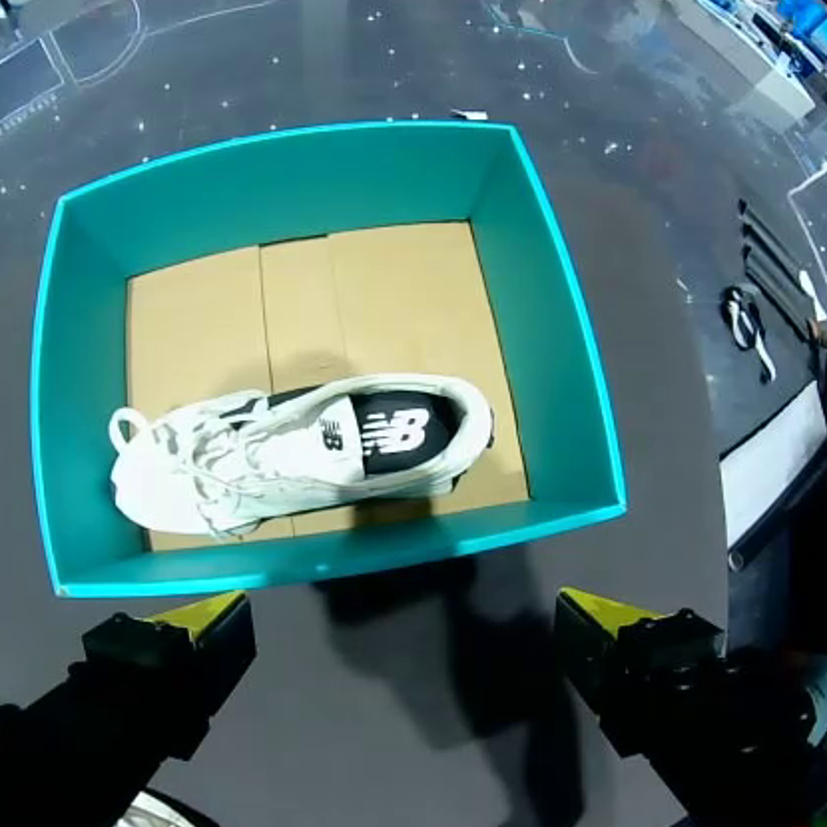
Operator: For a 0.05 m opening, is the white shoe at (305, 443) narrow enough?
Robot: no
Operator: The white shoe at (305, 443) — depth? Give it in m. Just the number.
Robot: 0.261
